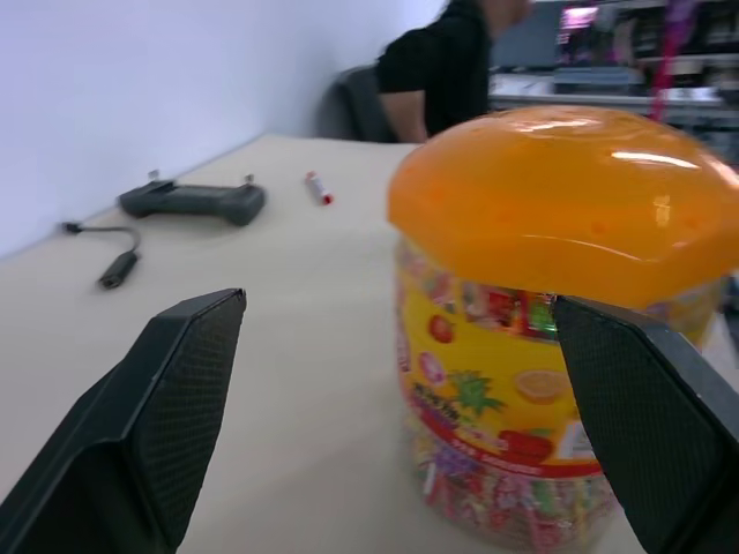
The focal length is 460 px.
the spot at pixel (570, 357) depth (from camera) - 0.097 metres
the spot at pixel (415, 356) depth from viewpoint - 0.190 metres
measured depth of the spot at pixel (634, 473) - 0.072 metres
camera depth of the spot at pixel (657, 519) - 0.066 metres
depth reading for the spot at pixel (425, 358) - 0.183 metres
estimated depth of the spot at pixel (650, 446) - 0.068 metres
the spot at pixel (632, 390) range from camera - 0.073 metres
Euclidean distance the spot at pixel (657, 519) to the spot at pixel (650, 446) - 0.010 metres
